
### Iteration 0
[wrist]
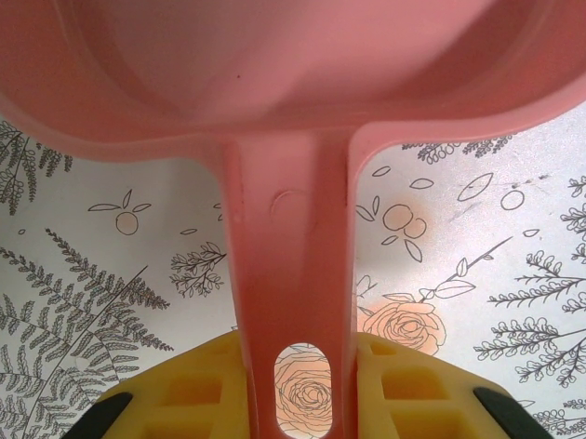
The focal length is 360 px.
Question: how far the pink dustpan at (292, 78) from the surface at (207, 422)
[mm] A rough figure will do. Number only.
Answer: 82

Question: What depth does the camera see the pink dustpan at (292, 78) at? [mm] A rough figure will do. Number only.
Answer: 97

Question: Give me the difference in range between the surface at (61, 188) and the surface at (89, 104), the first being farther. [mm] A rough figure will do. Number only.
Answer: 29

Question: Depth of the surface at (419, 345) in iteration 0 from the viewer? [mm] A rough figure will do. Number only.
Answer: 122

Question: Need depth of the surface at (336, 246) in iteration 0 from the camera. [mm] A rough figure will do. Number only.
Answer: 69


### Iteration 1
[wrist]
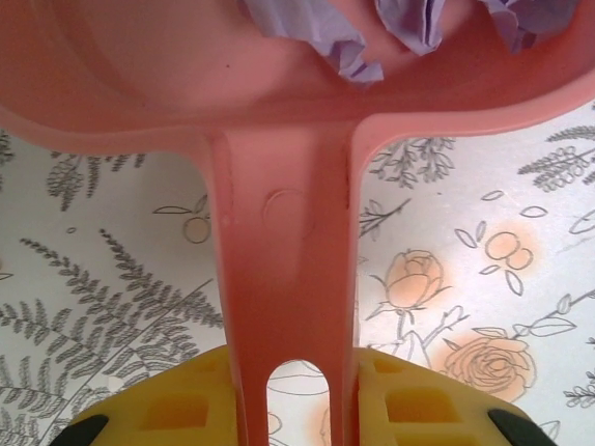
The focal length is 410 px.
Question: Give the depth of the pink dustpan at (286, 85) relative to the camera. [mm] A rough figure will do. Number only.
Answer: 99

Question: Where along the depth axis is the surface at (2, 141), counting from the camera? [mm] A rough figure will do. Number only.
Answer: 118

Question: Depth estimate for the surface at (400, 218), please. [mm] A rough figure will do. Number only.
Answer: 113


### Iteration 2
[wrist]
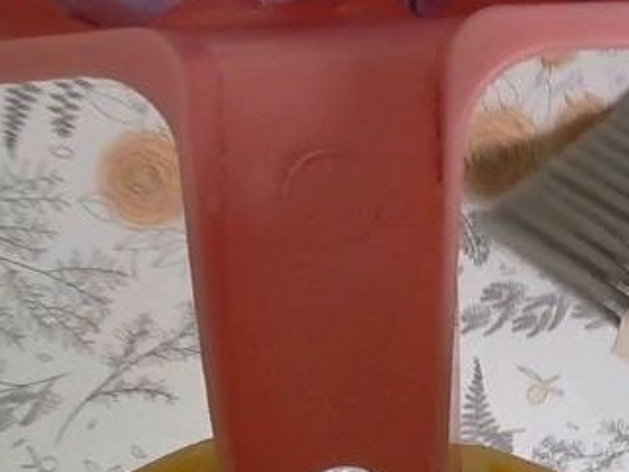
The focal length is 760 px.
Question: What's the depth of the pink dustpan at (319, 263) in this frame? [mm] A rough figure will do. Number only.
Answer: 70

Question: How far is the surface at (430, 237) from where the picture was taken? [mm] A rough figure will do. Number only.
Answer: 68

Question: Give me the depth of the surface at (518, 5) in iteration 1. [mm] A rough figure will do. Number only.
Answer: 88

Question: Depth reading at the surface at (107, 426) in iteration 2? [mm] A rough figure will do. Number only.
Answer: 317

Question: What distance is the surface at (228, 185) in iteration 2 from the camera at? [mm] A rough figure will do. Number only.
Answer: 68

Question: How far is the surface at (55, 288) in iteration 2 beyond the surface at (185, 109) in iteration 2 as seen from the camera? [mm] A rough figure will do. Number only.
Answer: 250

